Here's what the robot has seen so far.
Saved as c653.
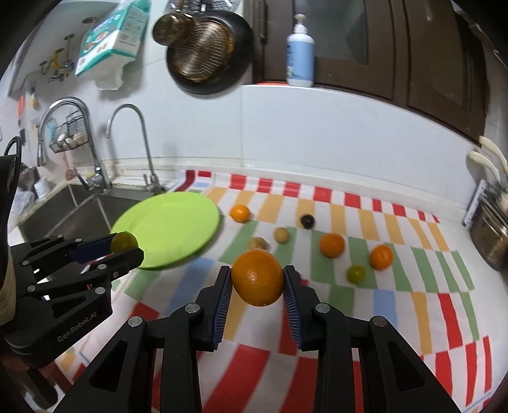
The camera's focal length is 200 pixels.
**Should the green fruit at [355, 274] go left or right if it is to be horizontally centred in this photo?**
left

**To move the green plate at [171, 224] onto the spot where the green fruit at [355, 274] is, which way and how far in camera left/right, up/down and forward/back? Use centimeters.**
right 30.1cm, down 6.7cm and back 10.9cm

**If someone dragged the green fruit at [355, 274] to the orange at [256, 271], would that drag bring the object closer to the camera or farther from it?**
closer

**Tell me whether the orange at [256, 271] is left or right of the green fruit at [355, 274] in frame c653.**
left

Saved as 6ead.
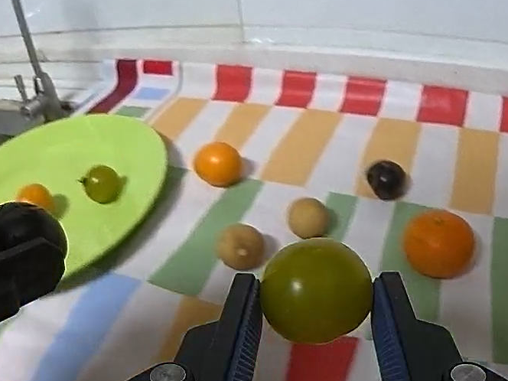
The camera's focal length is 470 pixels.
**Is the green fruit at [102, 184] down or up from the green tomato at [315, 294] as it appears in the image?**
up

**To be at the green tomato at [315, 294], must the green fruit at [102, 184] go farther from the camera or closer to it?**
closer

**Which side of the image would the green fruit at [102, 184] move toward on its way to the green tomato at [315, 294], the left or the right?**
right

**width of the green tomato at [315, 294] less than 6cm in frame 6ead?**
yes

